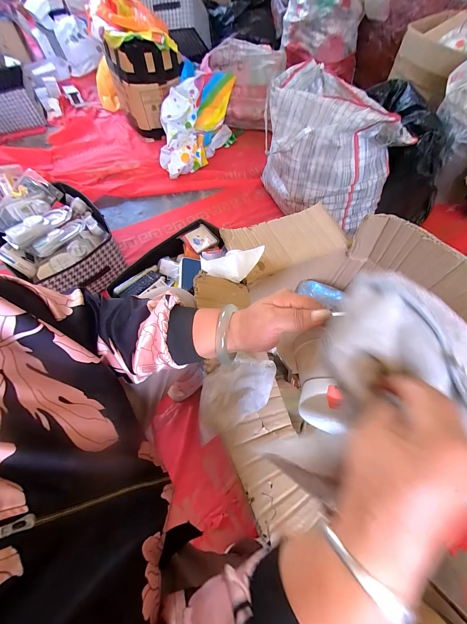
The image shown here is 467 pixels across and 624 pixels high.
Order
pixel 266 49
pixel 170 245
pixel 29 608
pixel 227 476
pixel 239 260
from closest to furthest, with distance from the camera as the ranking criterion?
pixel 29 608, pixel 239 260, pixel 227 476, pixel 170 245, pixel 266 49

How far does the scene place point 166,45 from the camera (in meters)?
1.227

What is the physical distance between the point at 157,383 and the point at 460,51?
64.81 inches

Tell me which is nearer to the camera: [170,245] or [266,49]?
[170,245]

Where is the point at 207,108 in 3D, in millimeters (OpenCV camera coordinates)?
(-136, -1078, 1331)

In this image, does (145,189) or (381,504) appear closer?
(381,504)

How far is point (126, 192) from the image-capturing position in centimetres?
127.6

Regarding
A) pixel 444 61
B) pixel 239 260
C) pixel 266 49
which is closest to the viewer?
pixel 239 260

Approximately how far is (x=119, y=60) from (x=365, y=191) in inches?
53.10

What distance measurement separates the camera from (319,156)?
2.562 feet

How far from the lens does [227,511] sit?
66.1 centimetres

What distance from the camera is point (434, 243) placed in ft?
1.447

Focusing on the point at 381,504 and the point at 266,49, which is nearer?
the point at 381,504

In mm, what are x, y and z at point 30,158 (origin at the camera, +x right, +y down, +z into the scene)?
(-1116, -843, 1373)

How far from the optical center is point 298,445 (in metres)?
0.218

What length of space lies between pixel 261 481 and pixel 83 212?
1095mm

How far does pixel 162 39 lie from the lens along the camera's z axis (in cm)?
117.4

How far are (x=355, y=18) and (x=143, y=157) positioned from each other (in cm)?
127.9

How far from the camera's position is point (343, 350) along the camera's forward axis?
0.662ft

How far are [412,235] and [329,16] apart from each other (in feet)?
4.933

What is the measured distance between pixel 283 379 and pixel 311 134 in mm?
715

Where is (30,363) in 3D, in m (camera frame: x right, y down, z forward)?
(-0.175, 0.044, 0.215)

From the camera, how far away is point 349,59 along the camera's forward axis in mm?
1422
